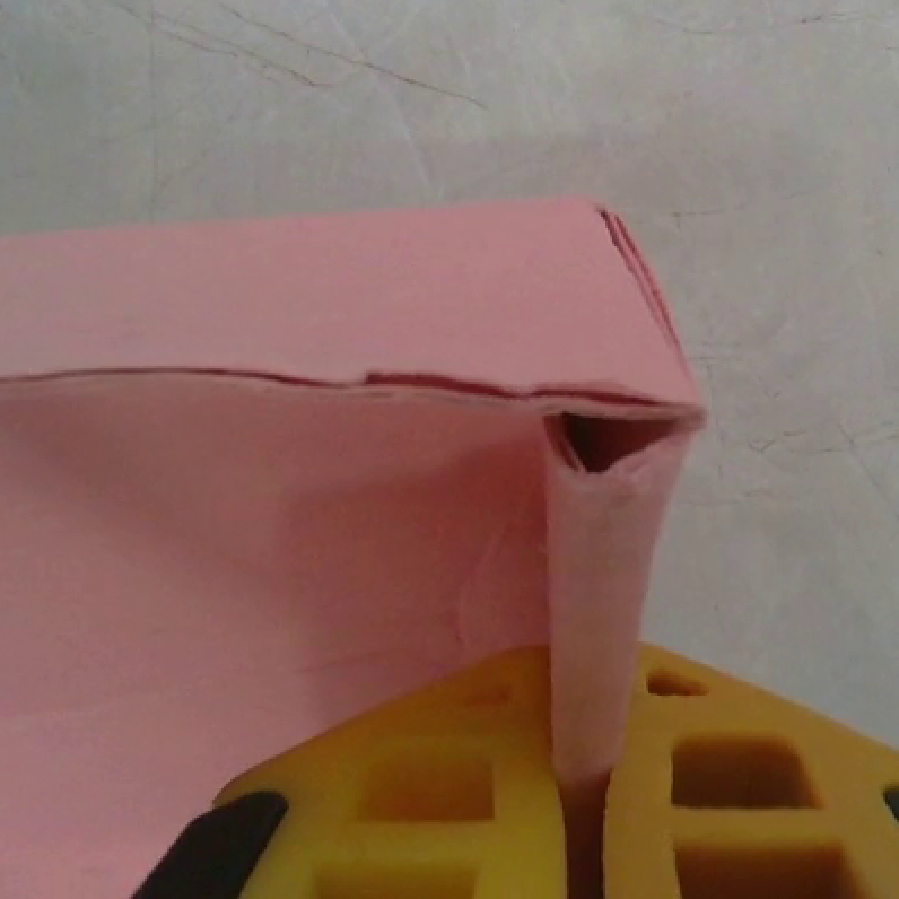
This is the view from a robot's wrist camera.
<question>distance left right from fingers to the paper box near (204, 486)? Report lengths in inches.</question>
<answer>Left 2.1 inches.</answer>
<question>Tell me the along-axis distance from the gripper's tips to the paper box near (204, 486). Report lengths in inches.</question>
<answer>1.6 inches.</answer>
